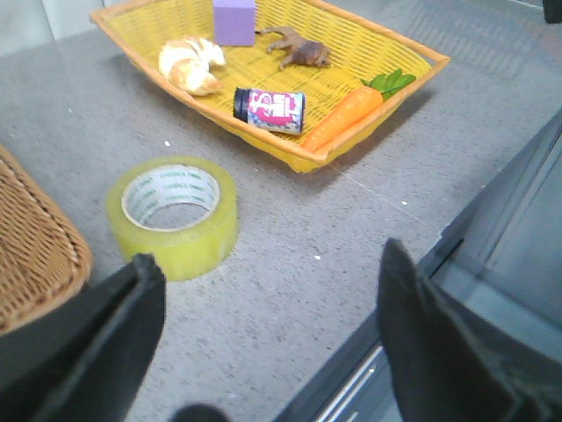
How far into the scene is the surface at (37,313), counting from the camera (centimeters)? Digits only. 27.1
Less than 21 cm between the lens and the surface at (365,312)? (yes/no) No
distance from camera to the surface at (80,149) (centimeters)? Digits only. 49.1
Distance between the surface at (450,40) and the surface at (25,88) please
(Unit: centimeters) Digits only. 65.4
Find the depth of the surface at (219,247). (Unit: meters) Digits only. 0.370
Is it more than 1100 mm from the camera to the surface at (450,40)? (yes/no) No
